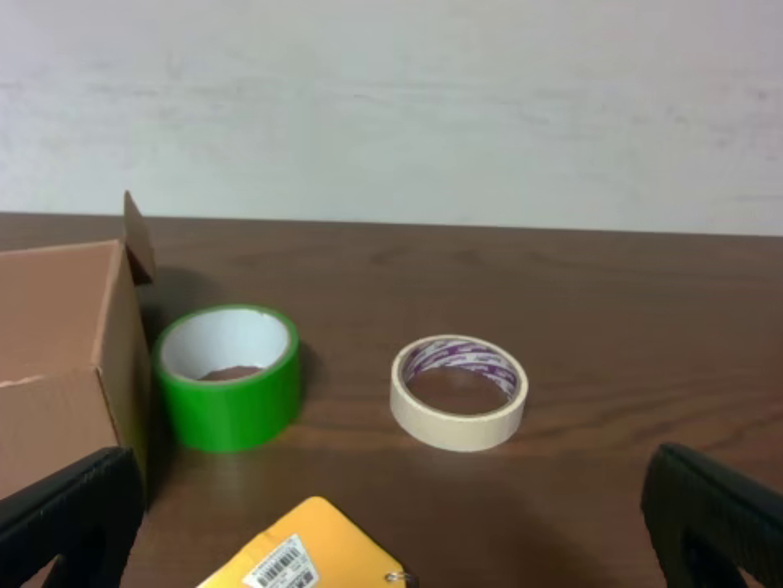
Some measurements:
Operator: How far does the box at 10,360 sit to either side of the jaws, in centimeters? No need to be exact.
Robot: left 25
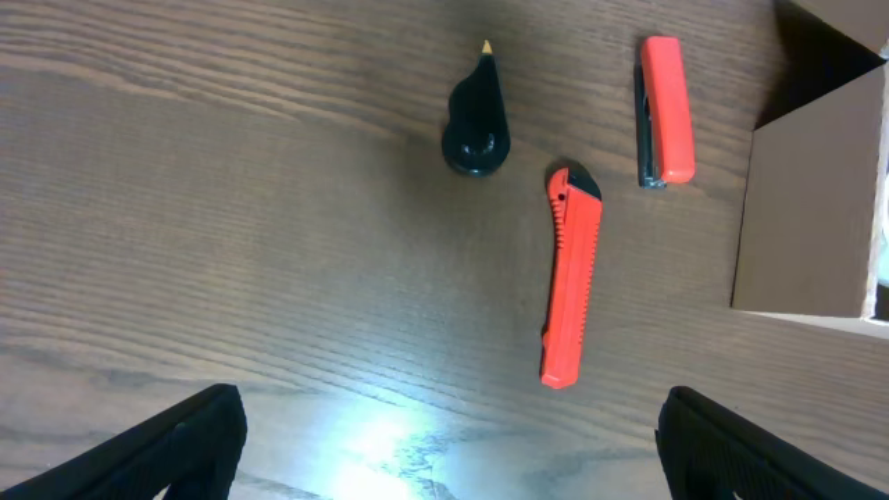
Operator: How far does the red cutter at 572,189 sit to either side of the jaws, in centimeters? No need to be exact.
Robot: right 9
